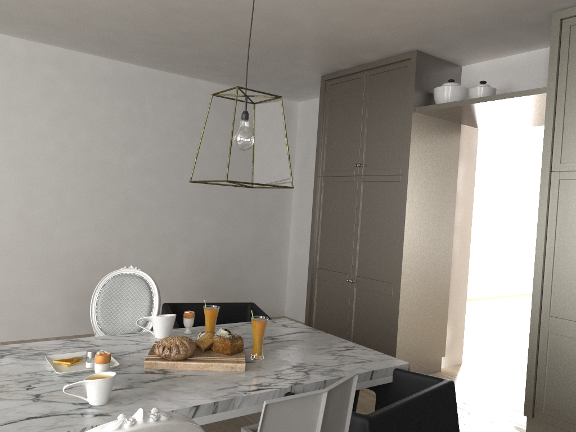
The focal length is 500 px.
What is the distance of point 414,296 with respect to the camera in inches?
144

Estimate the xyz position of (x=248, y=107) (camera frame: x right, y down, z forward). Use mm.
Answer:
(-402, -1120, 5134)

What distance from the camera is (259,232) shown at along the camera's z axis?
5290 millimetres

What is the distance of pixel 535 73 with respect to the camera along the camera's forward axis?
338 centimetres

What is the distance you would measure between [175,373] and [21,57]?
326 centimetres

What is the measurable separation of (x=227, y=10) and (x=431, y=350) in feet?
9.21

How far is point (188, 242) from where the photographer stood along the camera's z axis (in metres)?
4.81

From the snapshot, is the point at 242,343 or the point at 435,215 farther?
the point at 435,215

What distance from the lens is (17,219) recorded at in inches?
155

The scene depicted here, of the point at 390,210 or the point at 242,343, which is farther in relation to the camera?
the point at 390,210

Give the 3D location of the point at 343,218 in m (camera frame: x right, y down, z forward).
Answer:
(0.46, 0.02, 4.11)

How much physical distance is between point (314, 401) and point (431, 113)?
2.78m

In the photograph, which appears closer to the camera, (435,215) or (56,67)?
(435,215)

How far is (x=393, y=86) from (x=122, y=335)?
2.63m

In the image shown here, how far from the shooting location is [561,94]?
2.74m

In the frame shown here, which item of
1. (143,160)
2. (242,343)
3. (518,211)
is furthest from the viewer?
(518,211)

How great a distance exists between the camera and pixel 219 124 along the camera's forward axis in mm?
4945

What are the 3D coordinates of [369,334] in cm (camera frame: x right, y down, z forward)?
(62, 91, 382)

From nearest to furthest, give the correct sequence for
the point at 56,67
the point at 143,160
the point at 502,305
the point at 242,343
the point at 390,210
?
the point at 242,343
the point at 390,210
the point at 56,67
the point at 143,160
the point at 502,305

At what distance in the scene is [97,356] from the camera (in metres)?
1.58

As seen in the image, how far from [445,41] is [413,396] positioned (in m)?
2.53

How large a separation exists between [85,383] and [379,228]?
2.71 m

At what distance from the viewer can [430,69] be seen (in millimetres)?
3631
